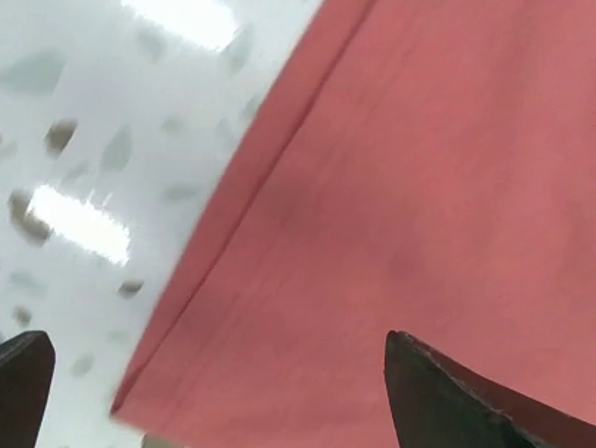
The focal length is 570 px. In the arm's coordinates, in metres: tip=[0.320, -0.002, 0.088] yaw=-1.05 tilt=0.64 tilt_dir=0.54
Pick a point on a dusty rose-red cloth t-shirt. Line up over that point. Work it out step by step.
Dusty rose-red cloth t-shirt: pixel (467, 171)
Spot straight below the gripper: (226, 273)
Offset right in the image ≈ 0.090 m
Offset up in the image ≈ 0.041 m
Image right, in the arm's axes = (cos(yaw), sin(yaw)) = (cos(-1.05), sin(-1.05)) = (0.498, -0.867)
Image up, in the arm's axes = (-sin(yaw), cos(yaw)) = (0.867, 0.498)
Move = offset right × image right + offset up × image up = 0.090 × (0.498, -0.867) + 0.041 × (0.867, 0.498) = (0.080, -0.058) m
Target = tip + move = (0.320, -0.002) + (0.080, -0.058) = (0.400, -0.060) m
Distance to move = √(0.080² + (-0.058)²) = 0.099 m
Already lined up (within 0.02 m)? 0.099 ≥ 0.02, so no
